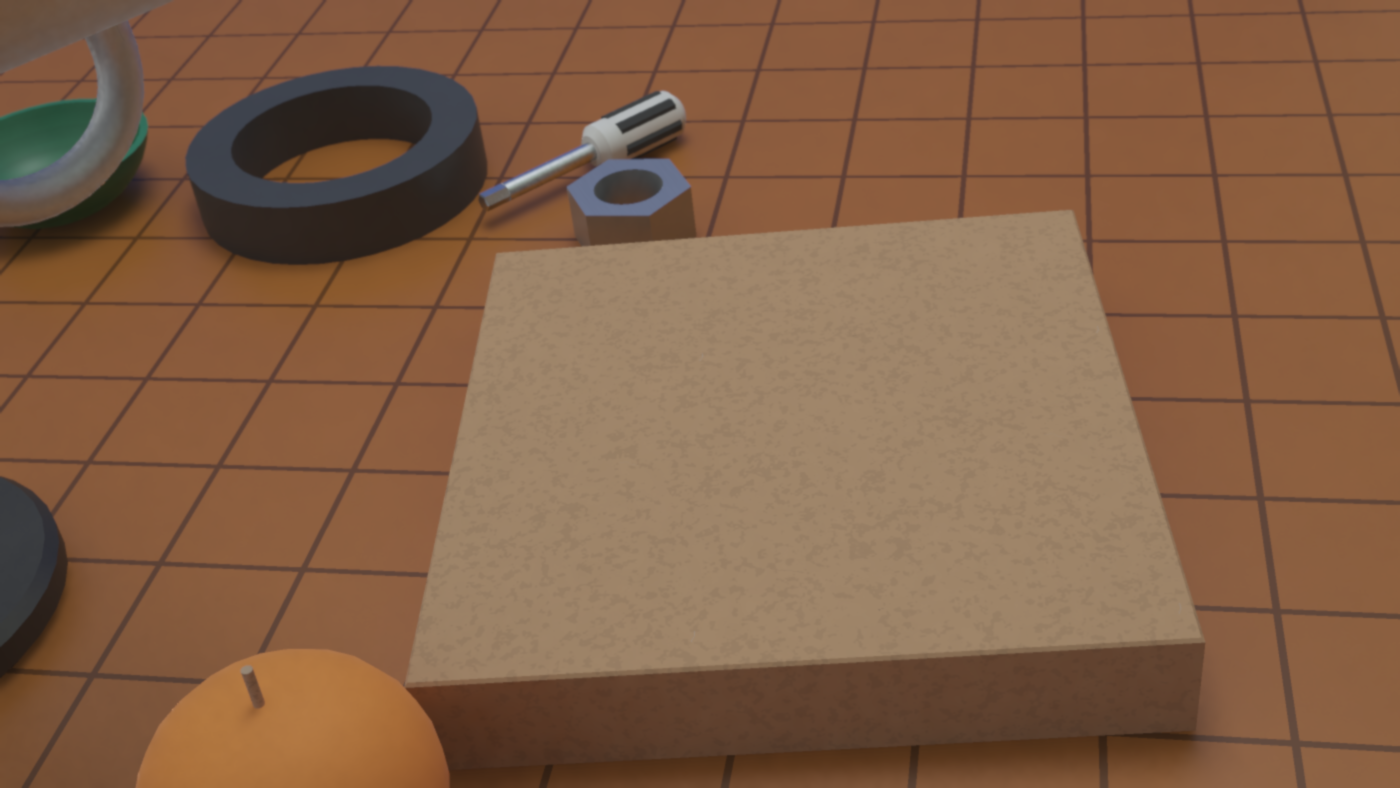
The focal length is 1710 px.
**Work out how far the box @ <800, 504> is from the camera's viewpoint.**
43.4 centimeters

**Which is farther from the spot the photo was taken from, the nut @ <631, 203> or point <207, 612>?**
the nut @ <631, 203>

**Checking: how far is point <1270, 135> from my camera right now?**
61.8 centimeters

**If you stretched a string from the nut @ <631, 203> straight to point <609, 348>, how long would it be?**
12.6 centimeters

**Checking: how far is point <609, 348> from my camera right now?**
49.8 centimeters

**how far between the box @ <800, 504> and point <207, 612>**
16.8 centimeters

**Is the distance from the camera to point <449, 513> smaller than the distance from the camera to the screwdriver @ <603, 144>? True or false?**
true

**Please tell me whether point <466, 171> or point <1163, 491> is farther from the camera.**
point <466, 171>

